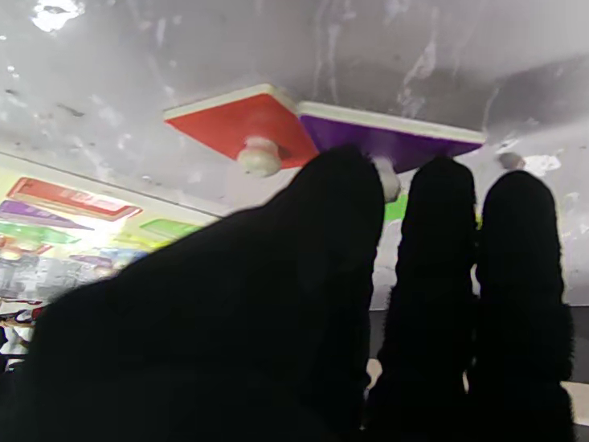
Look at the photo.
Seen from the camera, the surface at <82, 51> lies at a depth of 122 millimetres.
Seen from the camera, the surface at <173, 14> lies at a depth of 102 millimetres.
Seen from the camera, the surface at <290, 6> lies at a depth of 92 millimetres.
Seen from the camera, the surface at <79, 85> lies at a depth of 138 millimetres.
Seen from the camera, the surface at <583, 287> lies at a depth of 320 millimetres.
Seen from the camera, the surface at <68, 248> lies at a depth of 361 millimetres.
